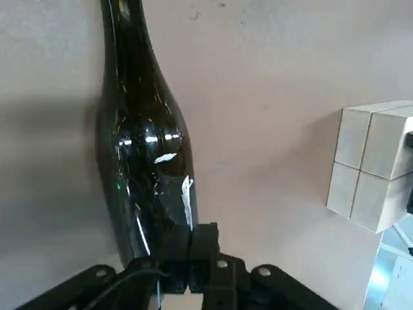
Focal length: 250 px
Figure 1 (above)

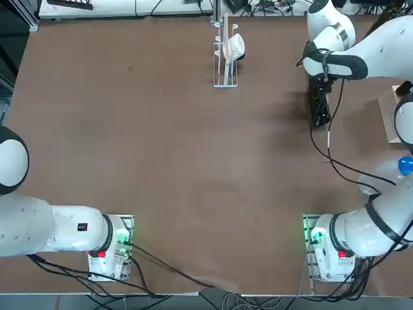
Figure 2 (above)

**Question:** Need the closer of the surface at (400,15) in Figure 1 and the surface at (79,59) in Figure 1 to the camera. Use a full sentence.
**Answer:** Of the surface at (400,15) in Figure 1 and the surface at (79,59) in Figure 1, the camera is closer to the surface at (79,59) in Figure 1.

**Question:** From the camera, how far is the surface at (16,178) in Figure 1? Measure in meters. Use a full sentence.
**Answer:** The camera depth at the surface at (16,178) in Figure 1 is 0.221 m.

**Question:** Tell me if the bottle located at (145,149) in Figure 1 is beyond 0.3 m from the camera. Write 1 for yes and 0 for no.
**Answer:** 0

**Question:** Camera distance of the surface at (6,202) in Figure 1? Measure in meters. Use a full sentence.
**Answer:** The surface at (6,202) in Figure 1 lies at roughly 0.222 m from the camera.

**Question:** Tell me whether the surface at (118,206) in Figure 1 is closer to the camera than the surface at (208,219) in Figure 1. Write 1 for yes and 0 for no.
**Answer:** 1

